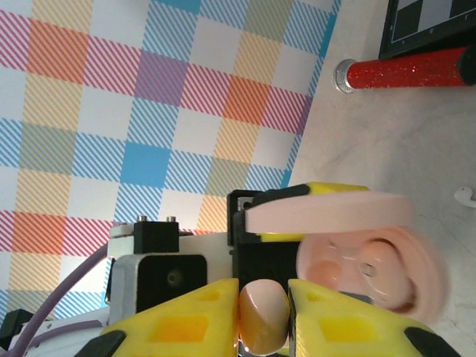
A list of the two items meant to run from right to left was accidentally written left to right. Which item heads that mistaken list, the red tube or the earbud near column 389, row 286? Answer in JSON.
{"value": "the earbud"}

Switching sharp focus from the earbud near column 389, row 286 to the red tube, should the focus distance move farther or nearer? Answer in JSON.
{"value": "farther"}

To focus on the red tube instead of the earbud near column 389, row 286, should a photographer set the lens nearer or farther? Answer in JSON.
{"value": "farther"}

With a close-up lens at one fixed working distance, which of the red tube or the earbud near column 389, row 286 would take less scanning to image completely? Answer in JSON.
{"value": "the earbud"}

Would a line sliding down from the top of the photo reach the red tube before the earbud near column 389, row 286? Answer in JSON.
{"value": "yes"}

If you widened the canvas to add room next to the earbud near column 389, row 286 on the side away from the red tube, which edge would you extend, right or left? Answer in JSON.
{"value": "left"}

